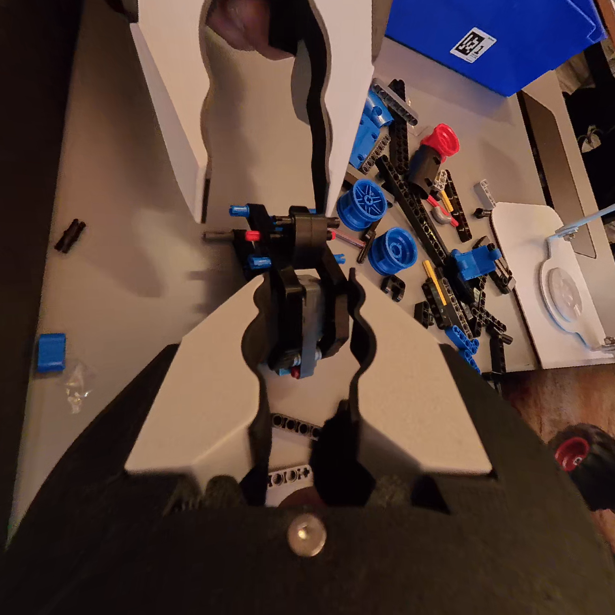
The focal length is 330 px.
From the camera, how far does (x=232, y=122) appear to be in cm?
21.1

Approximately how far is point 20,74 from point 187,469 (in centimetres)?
18.1

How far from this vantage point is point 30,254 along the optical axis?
0.435ft

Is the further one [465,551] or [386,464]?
[386,464]

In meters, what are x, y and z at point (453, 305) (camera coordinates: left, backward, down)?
(-0.119, -0.263, -0.001)

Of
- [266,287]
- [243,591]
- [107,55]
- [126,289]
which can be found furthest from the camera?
[107,55]

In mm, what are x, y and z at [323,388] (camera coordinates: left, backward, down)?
(-10, -195, 48)

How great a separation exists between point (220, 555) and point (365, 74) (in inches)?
6.27

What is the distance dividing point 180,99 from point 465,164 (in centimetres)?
32.4

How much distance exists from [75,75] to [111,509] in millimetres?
209

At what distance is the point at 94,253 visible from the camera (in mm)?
153

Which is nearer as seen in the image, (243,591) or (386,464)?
(243,591)

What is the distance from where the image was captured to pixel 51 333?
0.14 meters

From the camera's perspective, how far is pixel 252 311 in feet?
0.35

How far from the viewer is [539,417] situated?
25.0cm

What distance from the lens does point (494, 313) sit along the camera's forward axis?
303 millimetres

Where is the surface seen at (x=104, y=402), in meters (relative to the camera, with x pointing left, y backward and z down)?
(0.087, -0.141, 0.041)

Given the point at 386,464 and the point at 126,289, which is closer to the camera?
the point at 386,464

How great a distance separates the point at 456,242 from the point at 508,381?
13.0 centimetres

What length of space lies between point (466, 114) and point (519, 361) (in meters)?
0.28

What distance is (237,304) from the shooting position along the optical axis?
4.32 inches

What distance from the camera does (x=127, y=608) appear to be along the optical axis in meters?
0.04

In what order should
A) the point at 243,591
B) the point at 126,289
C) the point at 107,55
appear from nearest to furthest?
the point at 243,591 → the point at 126,289 → the point at 107,55
